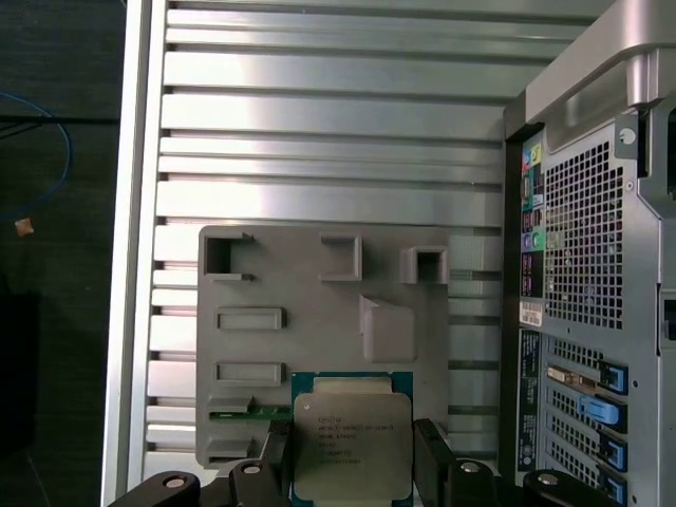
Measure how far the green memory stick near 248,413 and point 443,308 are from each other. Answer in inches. Approx. 7.3 inches.
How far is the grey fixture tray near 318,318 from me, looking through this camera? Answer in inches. Approx. 14.3 inches.
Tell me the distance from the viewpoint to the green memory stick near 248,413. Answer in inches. Approx. 13.4 inches.
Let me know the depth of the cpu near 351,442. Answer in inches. Approx. 5.6 inches.
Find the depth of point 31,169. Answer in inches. Approx. 47.5 inches.
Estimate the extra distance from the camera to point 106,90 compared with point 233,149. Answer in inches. Approx. 33.1 inches.
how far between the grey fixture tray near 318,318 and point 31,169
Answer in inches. Approx. 49.6 inches.
